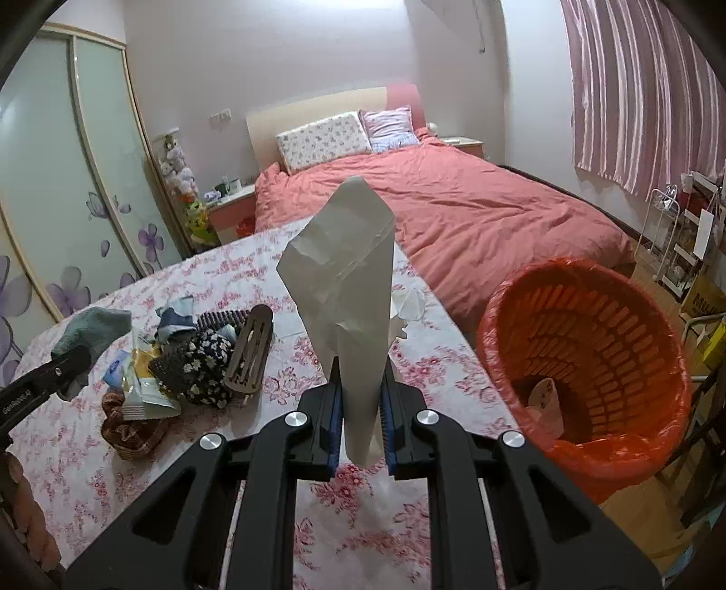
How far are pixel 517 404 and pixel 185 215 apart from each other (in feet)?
8.41

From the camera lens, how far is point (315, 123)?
1850mm

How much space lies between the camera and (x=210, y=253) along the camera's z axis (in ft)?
1.54

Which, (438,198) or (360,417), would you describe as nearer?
(360,417)

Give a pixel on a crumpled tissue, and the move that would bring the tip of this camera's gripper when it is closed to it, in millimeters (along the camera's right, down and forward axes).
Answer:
[405,309], offset (41, -25, 150)

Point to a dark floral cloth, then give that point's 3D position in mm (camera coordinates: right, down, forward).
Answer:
(199, 368), at (-140, 60, 205)

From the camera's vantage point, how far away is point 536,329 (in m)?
0.36

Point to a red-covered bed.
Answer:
(453, 204)

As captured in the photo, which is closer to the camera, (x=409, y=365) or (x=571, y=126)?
(x=409, y=365)

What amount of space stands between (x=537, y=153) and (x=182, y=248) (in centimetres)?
355.9

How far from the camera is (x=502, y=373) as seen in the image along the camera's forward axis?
21.1cm

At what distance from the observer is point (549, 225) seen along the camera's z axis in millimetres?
842

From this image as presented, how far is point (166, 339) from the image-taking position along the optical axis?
9.88 inches

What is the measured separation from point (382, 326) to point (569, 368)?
0.44 m

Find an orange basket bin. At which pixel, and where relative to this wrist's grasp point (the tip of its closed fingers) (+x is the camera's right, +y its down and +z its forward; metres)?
(499,299), offset (0.145, -0.034, 0.150)

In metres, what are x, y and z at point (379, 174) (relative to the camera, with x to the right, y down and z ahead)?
(0.093, -0.727, 1.554)

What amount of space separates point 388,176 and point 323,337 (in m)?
1.55

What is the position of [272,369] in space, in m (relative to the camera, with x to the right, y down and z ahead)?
(-0.084, 0.066, 0.245)

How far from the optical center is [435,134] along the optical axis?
87.44 inches

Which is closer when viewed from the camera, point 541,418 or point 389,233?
point 389,233

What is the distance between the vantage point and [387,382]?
10.0cm
